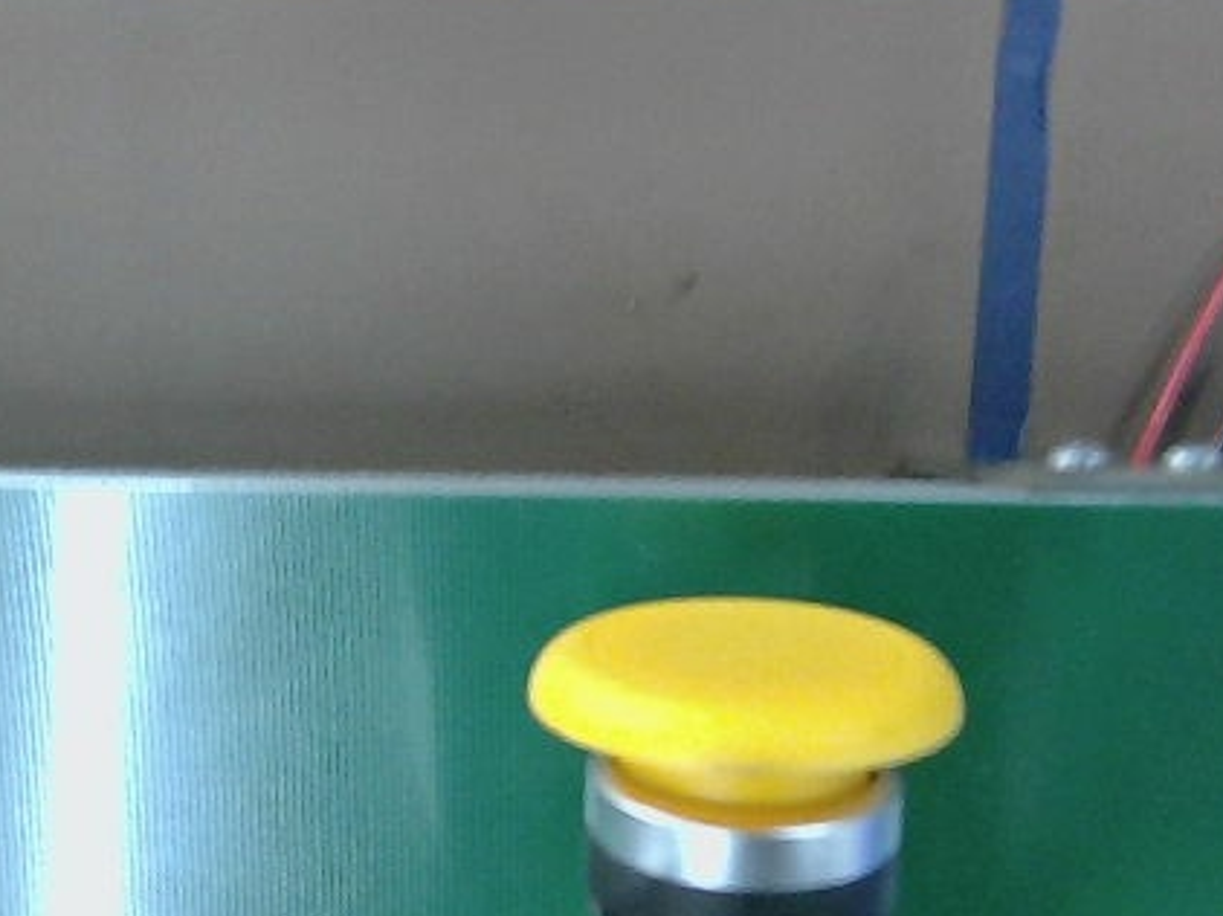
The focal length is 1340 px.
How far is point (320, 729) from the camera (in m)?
0.17
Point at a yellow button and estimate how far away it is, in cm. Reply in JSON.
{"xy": [743, 711], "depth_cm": 12.8}
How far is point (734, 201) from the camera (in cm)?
23.2
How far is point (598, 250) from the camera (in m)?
0.23
